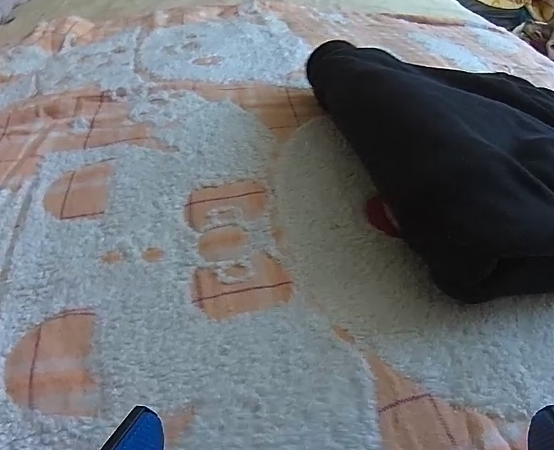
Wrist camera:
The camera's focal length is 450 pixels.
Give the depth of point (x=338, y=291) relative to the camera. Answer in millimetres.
208 millimetres.
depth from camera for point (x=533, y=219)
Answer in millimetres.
182 millimetres.
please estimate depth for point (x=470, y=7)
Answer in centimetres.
147.9 centimetres.
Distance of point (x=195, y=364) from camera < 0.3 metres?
Yep.
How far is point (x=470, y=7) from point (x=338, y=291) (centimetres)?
169.0 centimetres.
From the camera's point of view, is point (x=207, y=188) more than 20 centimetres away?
Yep.
